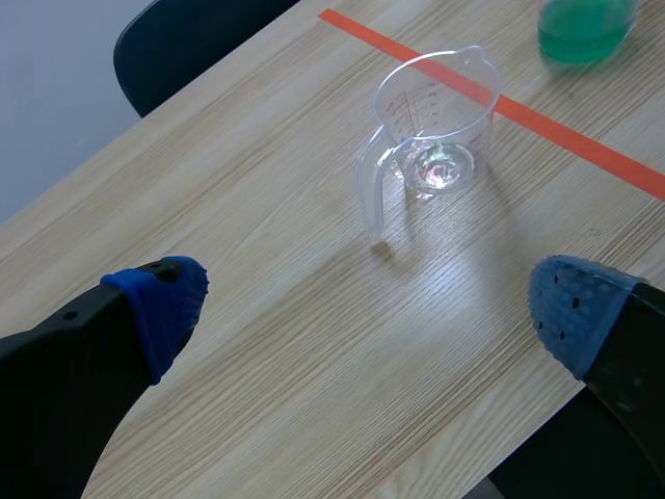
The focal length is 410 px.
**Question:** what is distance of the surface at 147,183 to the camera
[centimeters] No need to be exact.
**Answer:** It's roughly 50 centimeters from the lens.

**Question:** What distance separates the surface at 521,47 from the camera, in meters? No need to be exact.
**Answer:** Roughly 0.41 meters from the viewpoint.

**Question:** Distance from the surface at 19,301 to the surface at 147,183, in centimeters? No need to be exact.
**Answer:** Close to 20 centimeters.

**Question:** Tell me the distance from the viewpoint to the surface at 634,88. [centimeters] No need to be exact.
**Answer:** Maybe 35 centimeters.

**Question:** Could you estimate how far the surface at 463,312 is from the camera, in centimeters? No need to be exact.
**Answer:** It's 30 centimeters away.

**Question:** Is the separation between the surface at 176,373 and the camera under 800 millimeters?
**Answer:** yep

